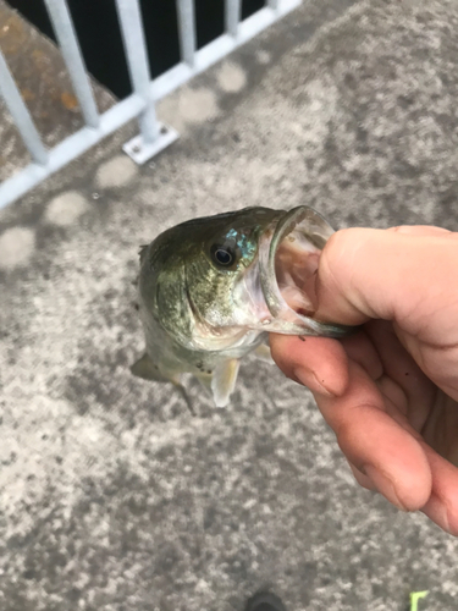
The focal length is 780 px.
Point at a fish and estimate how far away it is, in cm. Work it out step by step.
Position in the image: (229, 293)
Opposite edges: (131, 369), (324, 220)
Apparent span = sqrt((324 - 131)**2 + (369 - 220)**2) = 244 px
Physical span ~ 8.0 cm
Depth = focal length * physical span / apparent span = 780 * 8.0 / 244 = 25.6 cm
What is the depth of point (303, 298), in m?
0.248
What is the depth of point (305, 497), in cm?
37.8
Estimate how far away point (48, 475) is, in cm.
37.7
